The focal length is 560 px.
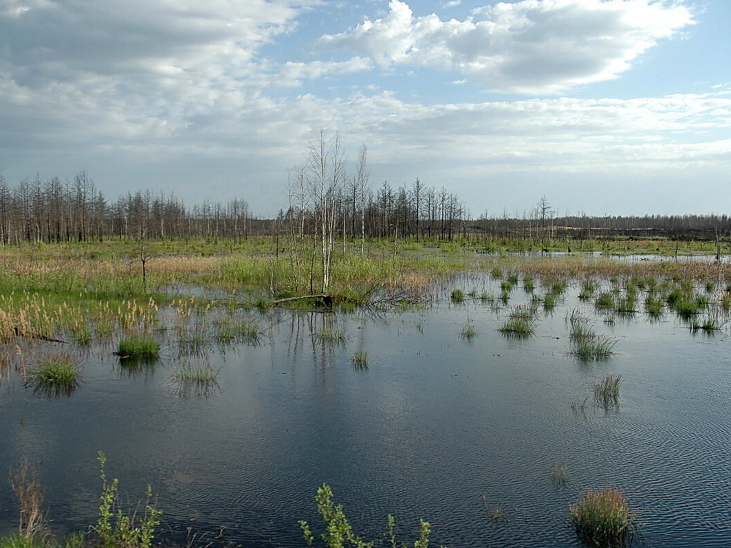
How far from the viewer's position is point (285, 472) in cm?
564

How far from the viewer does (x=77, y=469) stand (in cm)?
554

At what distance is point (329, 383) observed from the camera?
8.77m

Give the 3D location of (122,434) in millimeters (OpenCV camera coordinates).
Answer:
(-2860, 1887, 6509)

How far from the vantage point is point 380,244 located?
39.4m

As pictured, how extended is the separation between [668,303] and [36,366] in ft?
55.7

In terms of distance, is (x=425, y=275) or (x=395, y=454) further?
(x=425, y=275)

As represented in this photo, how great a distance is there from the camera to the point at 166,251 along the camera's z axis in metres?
39.2

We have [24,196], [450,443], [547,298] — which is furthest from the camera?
[24,196]

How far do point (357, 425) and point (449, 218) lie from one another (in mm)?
56897

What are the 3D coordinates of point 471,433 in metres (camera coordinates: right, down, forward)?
(1.28, 1.94, 6.79)

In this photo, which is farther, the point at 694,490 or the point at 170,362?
the point at 170,362

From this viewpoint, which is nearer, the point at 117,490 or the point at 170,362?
the point at 117,490

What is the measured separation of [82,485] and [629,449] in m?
5.76

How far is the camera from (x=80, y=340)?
36.2 ft

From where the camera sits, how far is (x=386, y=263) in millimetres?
22898

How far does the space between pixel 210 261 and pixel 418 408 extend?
20426mm

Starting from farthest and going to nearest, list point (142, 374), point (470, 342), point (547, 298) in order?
point (547, 298) > point (470, 342) > point (142, 374)

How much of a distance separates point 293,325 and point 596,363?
6865 millimetres

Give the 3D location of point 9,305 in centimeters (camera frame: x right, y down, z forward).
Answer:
(-785, 70, 1215)

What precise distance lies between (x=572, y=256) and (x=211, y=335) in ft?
95.5

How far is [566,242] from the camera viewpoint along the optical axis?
51.1 m

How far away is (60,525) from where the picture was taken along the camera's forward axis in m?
4.52
